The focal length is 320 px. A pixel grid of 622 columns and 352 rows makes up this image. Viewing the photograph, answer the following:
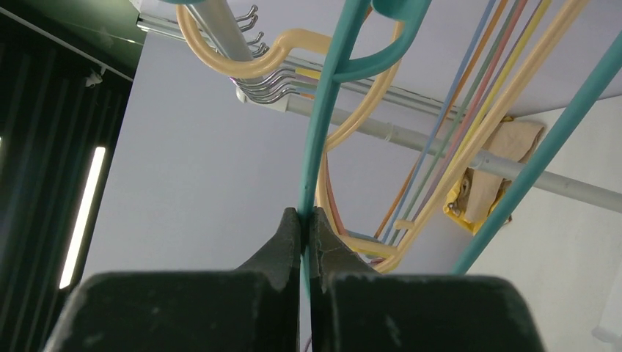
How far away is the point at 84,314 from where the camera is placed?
0.106 feet

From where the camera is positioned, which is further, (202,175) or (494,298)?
(202,175)

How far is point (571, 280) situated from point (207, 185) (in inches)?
29.51

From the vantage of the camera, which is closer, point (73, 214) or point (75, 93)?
point (75, 93)

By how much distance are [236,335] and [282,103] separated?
1.151 feet

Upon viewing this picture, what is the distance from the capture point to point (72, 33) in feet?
6.57

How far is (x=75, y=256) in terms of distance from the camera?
2.42 meters

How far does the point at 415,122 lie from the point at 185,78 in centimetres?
59.1

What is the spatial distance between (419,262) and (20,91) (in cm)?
238.4

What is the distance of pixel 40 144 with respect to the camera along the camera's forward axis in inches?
79.99

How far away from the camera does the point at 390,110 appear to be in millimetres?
815

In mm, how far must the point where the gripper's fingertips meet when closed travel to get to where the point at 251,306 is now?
115

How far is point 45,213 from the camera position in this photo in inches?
85.37

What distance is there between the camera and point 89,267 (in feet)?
2.61

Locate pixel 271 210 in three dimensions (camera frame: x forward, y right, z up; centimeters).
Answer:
(81.1, -9.6, -8.4)

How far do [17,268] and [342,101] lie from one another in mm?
2472

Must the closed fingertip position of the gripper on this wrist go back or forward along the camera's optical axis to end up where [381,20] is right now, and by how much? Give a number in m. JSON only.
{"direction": "forward", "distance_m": 0.372}

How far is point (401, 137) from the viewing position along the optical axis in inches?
14.73

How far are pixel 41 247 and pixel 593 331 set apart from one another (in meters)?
2.87

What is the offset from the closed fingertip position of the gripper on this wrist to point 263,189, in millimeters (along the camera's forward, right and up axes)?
(658, -114, -15)

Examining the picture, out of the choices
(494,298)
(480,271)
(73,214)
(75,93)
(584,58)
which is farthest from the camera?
(73,214)

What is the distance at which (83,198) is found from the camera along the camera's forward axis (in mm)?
2406

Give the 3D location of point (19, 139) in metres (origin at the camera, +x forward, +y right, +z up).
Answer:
(1.913, -1.765, 0.228)

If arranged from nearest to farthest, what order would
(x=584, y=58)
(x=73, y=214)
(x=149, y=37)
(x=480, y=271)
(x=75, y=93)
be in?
(x=584, y=58) → (x=480, y=271) → (x=149, y=37) → (x=75, y=93) → (x=73, y=214)

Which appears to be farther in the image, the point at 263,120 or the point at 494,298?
the point at 263,120

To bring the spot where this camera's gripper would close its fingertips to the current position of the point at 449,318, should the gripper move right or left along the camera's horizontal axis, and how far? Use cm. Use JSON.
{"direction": "right", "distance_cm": 1.6}

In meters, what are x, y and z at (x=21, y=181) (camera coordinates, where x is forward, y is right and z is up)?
(1.969, -1.803, -0.027)
